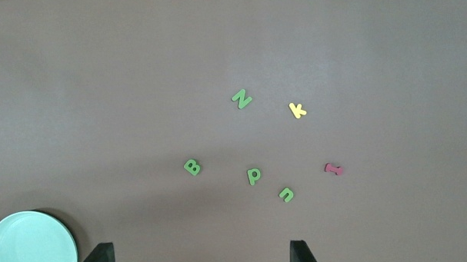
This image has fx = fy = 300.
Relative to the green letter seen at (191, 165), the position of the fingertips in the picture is lower.
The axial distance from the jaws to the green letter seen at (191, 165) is 0.442m.
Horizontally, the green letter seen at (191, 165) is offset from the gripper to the left.
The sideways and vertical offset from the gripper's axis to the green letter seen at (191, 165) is 0.048m to the left and 0.048m down.
